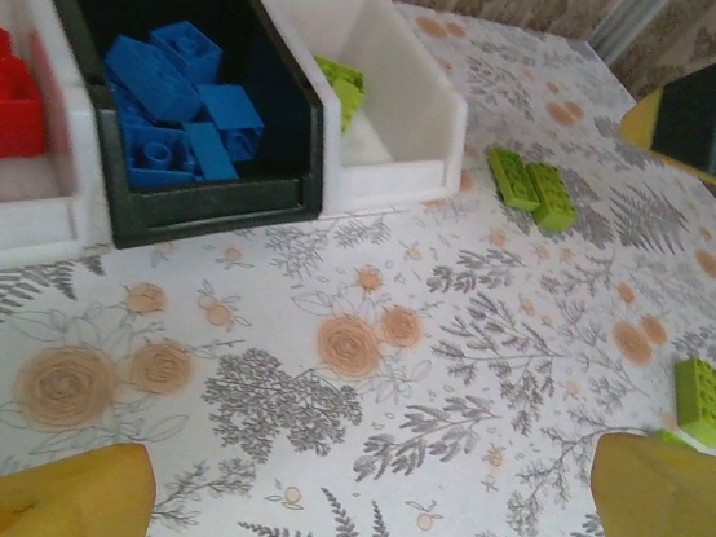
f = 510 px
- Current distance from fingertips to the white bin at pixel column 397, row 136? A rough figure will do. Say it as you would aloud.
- thirty-four centimetres
